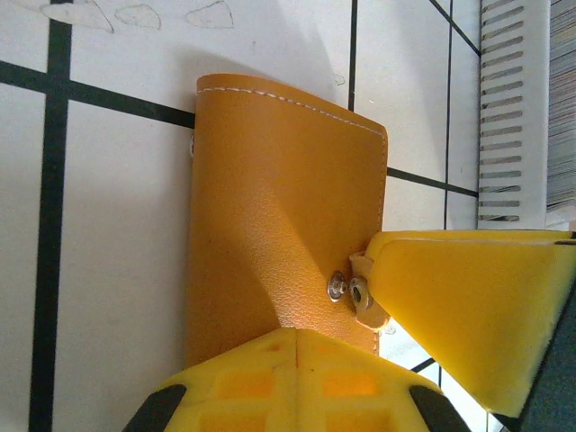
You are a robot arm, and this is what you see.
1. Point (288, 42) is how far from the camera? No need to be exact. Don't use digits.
One hundred fifteen millimetres
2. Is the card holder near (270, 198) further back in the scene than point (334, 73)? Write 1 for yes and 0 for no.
0
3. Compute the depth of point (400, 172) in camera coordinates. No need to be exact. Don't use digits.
One hundred seventy millimetres
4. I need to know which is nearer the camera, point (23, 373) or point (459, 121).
Point (23, 373)
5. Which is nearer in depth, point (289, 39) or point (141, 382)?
Point (141, 382)
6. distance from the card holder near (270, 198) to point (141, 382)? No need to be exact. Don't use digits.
Fifty-three millimetres
